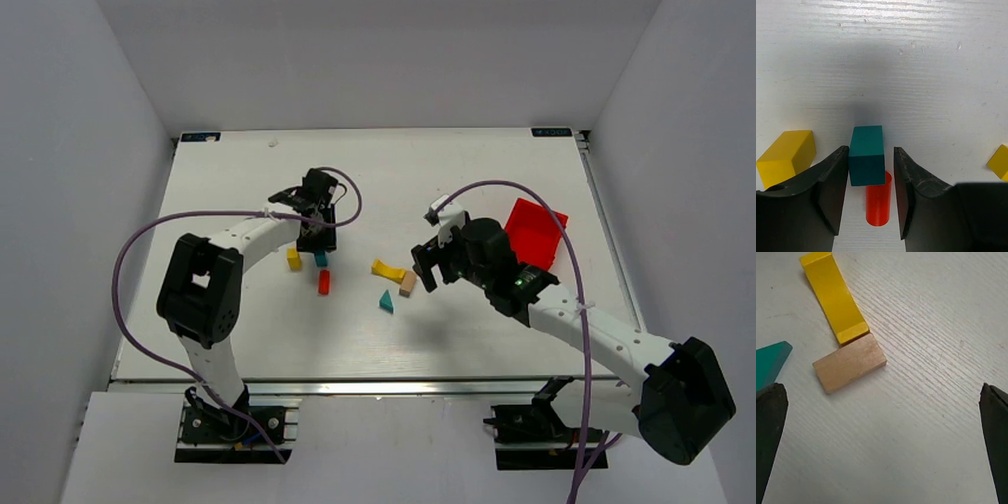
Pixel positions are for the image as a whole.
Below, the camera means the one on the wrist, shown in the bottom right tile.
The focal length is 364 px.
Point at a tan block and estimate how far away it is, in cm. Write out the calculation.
Position in the image: (848, 364)
Opposite edges: (819, 380), (879, 347)
Size in pixels = √((879 − 819)² + (380 − 347)²) = 68 px
Actual size ≈ 5.0 cm
Distance = focal length × actual size / size in pixels = 364 × 5.0 / 68 = 26.8 cm
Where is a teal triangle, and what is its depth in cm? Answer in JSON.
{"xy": [763, 364], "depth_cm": 26.3}
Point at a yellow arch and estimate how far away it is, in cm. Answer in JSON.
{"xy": [835, 295], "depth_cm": 28.4}
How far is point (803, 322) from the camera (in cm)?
29.3
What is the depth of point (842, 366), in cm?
26.6
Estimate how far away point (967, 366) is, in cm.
29.4
